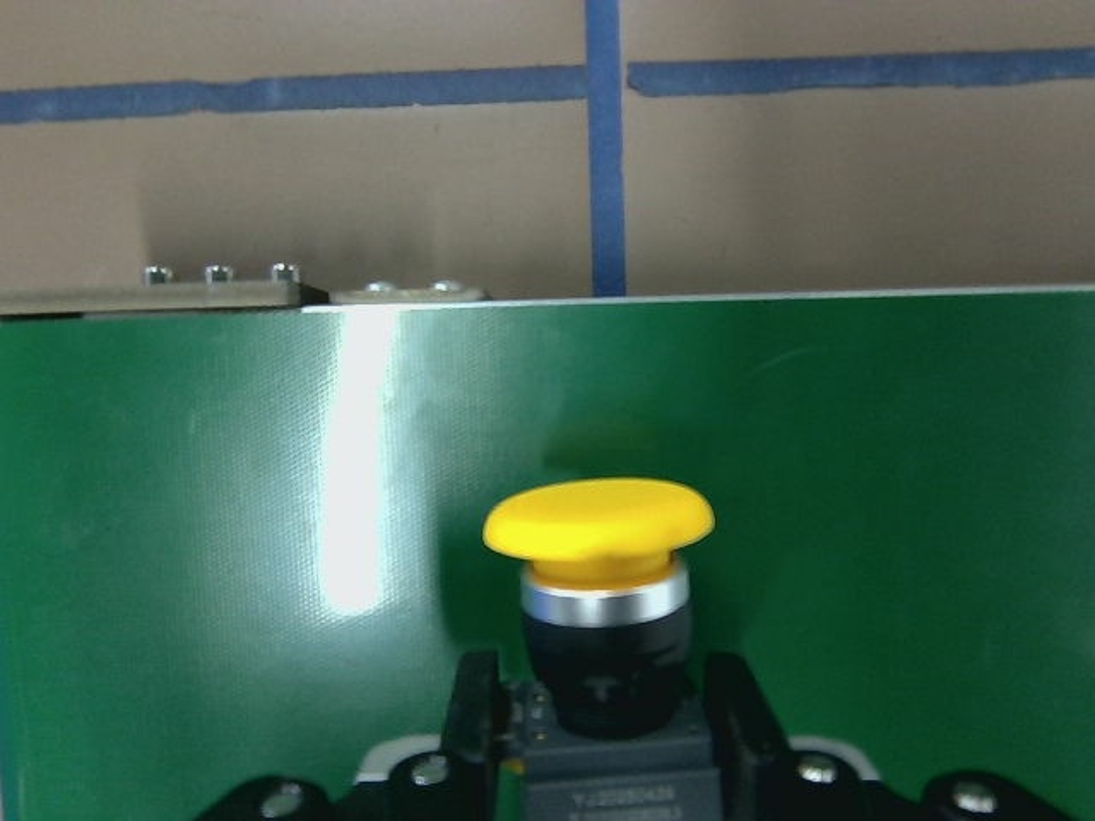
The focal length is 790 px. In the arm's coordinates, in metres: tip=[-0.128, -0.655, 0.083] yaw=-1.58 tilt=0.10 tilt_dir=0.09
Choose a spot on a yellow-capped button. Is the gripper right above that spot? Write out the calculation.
Yellow-capped button: pixel (591, 534)
Going straight down, the gripper lands at: (613, 698)
Offset right in the image ~ -0.004 m
Offset up in the image ~ 0.036 m
Image right, in the arm's axes = (cos(yaw), sin(yaw)) = (cos(-1.58), sin(-1.58)) = (-0.009, -1.000)
Image up, in the arm's axes = (-sin(yaw), cos(yaw)) = (1.000, -0.009)
Move = offset right * image right + offset up * image up = -0.004 * (-0.009, -1.000) + 0.036 * (1.000, -0.009) = (0.036, 0.004) m
Target = tip + move = (-0.128, -0.655) + (0.036, 0.004) = (-0.092, -0.651) m
Length of the move = sqrt(0.036**2 + 0.004**2) = 0.036 m
Lined up (within 0.02 m)? 0.036 >= 0.02, so no
